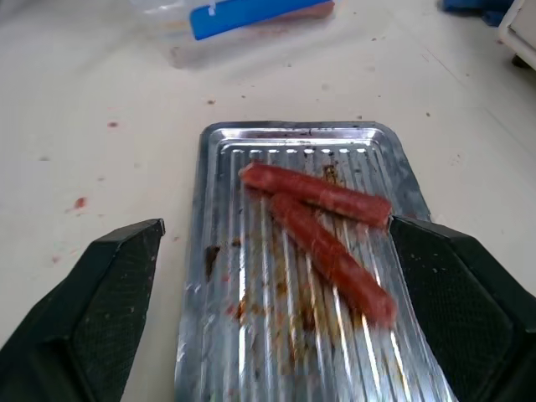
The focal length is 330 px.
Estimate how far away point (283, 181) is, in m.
0.21
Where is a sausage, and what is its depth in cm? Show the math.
Position in the image: (333, 263)
Endpoints: (274, 196), (391, 324)
Span in the image = sqrt((391 - 274)^2 + (324 - 196)^2) = 173 px
True span: about 9.8 cm
Distance from the camera = focal length * true span / span in the image = 330 * 9.8 / 173 = 18.7 cm
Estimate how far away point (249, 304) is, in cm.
17.6
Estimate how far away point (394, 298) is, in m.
0.18
